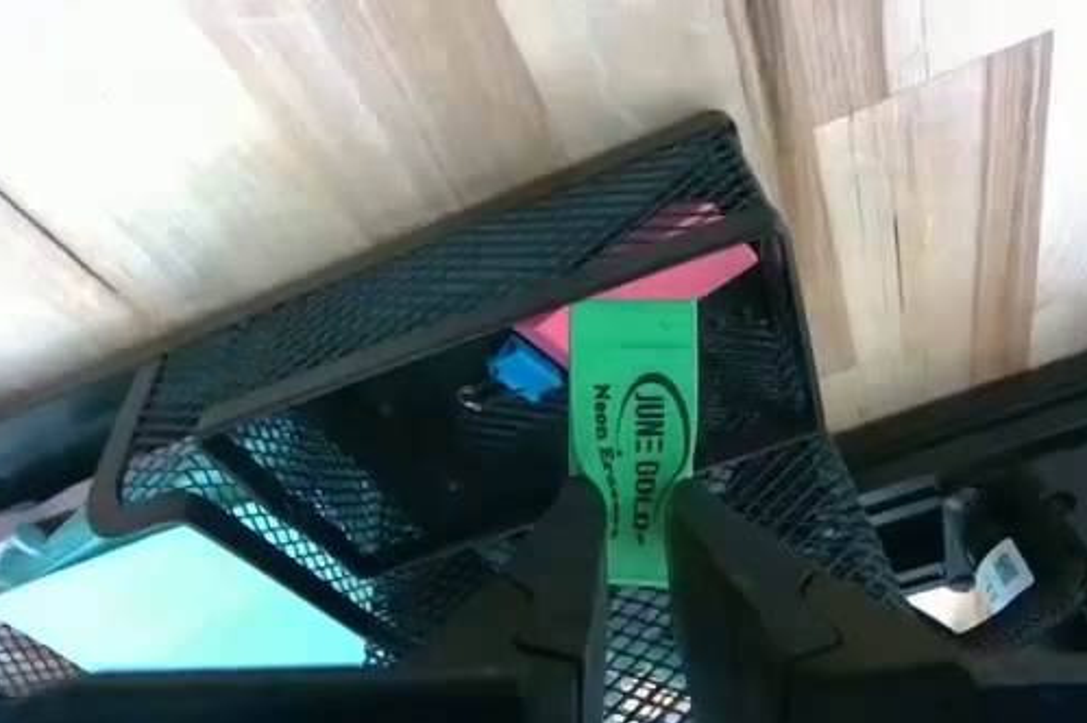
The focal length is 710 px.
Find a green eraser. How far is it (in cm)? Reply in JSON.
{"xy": [632, 336], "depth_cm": 9.9}
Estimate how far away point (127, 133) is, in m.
0.119
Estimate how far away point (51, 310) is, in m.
0.143
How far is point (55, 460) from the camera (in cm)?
16.5
